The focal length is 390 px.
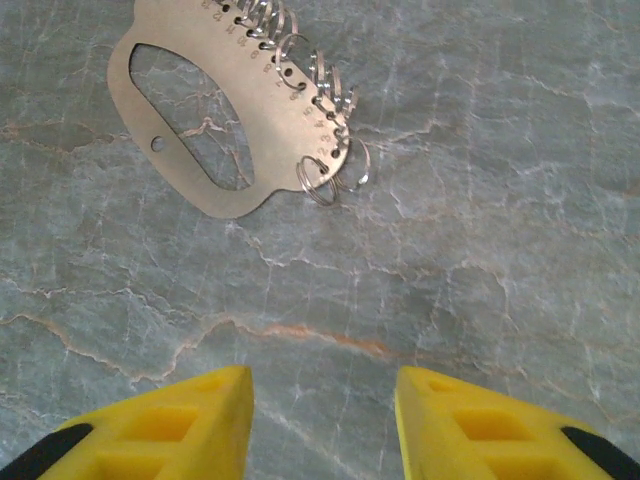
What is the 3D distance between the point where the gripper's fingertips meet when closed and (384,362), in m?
0.069

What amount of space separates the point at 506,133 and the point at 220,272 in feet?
0.443

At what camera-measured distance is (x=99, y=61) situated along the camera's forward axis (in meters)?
0.209

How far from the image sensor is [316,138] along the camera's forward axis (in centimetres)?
17.2

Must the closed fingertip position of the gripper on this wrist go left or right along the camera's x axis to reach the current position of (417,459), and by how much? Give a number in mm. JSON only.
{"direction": "right", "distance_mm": 18}

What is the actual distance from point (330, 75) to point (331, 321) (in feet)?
0.357

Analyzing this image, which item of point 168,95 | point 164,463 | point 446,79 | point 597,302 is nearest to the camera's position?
point 164,463

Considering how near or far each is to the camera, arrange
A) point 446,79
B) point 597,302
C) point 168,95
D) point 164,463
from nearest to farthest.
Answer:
point 164,463
point 597,302
point 446,79
point 168,95

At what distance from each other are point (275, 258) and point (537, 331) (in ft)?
0.353

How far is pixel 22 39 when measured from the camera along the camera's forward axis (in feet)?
0.736

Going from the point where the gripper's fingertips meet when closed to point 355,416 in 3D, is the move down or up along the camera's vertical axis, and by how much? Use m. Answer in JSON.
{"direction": "down", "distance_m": 0.037}

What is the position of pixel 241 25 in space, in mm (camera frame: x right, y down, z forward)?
(-40, -103, 189)

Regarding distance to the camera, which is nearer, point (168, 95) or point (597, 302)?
point (597, 302)

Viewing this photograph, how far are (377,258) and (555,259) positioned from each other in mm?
67

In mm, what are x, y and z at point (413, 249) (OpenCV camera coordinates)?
(36, 5, 159)

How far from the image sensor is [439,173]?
0.160 m

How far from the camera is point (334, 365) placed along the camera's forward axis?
16.1 centimetres

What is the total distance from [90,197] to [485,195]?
0.190 metres

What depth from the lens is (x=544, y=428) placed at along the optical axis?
0.063 m

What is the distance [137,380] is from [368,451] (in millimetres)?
110

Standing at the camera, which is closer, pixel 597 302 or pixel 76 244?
pixel 597 302

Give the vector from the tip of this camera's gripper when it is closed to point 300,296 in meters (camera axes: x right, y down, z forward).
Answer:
(-0.010, -0.010, 0.074)

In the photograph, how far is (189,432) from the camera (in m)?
0.062

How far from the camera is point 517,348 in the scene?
14.5 centimetres

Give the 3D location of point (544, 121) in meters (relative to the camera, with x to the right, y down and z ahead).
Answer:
(0.086, -0.045, 0.152)

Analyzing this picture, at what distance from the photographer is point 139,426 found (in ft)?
0.226

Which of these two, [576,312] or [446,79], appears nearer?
[576,312]
